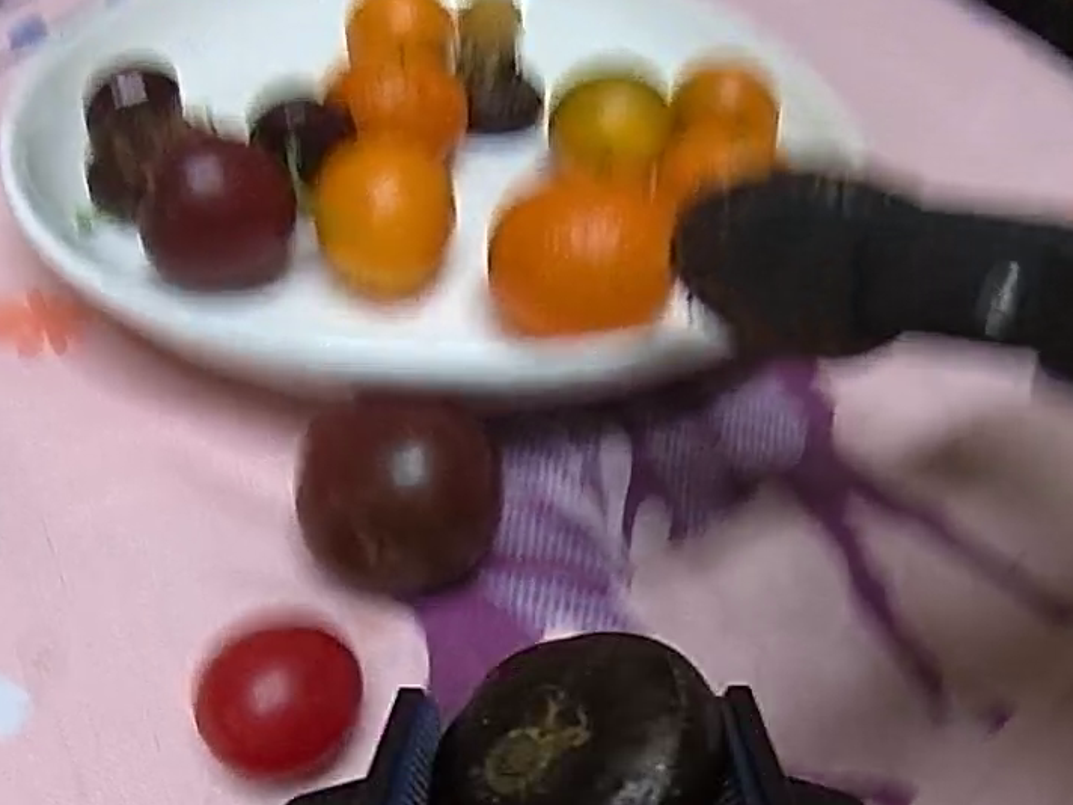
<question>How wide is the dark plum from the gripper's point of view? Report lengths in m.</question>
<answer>0.039 m wide.</answer>
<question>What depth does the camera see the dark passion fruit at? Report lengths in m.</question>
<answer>Roughly 0.103 m from the viewpoint.</answer>
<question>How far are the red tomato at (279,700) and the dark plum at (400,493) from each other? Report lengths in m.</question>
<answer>About 0.043 m apart.</answer>
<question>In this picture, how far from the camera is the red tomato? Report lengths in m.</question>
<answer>Roughly 0.144 m.</answer>
